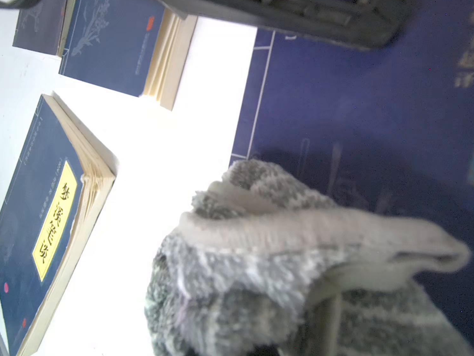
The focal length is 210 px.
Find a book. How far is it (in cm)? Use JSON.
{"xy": [61, 182], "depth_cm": 16.9}
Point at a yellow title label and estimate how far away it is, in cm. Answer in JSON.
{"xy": [53, 227], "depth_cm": 17.3}
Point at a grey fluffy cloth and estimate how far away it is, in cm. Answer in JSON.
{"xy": [252, 300], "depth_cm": 5.4}
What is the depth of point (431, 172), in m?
0.070
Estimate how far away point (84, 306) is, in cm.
16.7
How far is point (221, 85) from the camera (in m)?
0.116
